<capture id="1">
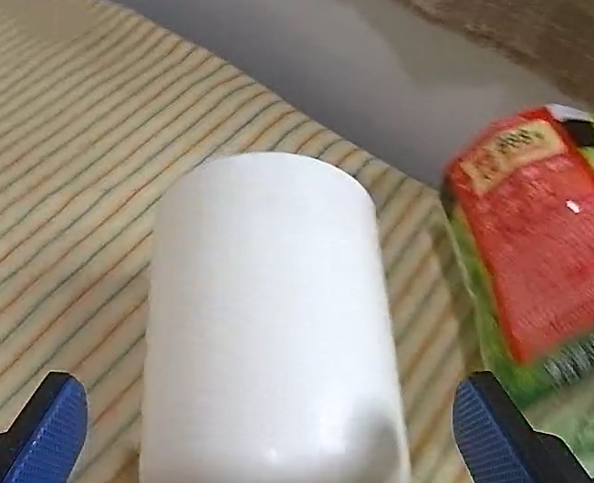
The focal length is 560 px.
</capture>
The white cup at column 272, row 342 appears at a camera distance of 127 mm.
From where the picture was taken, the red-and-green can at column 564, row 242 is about 154 mm away.
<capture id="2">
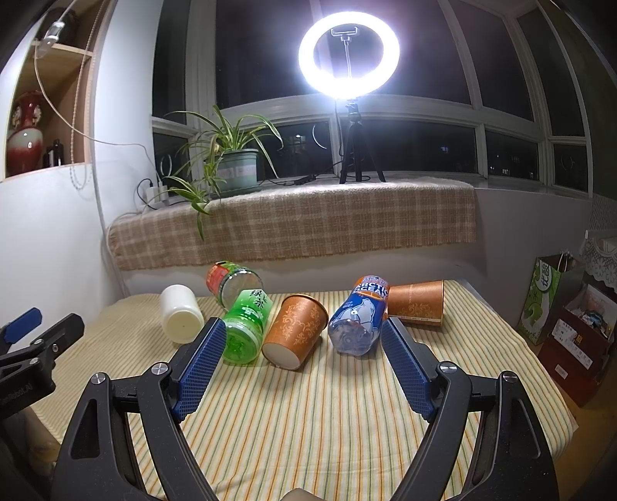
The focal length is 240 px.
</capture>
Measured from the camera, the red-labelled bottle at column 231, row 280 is 375 mm away.
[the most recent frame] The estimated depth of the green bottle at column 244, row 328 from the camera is 274 mm.
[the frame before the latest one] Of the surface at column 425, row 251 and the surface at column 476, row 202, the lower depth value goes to the surface at column 476, row 202.
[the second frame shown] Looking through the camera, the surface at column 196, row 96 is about 976 mm away.
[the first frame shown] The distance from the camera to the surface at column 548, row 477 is 78 mm.
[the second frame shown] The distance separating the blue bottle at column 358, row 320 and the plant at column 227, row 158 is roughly 482 mm.
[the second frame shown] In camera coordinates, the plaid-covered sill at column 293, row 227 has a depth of 458 mm.
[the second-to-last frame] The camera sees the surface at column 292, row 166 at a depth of 155 mm.
